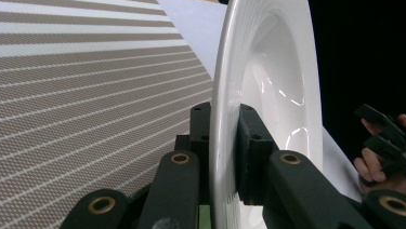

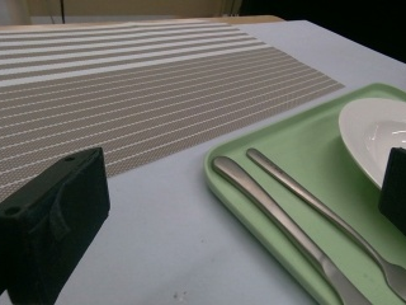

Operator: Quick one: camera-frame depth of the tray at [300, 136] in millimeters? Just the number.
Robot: 282
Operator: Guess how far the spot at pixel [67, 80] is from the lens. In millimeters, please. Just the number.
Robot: 292
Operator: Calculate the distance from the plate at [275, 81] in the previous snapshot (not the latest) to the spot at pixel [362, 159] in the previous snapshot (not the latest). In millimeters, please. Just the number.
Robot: 370
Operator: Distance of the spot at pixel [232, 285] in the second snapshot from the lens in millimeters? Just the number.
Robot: 159
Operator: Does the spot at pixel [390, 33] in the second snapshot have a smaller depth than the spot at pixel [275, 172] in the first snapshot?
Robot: No
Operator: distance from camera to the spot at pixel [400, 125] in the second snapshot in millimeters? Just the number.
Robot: 293
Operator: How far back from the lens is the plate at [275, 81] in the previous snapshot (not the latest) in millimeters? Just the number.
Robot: 185
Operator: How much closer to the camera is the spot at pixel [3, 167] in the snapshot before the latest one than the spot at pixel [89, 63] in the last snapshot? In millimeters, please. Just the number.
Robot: 191
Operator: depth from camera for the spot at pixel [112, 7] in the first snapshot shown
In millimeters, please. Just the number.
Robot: 285
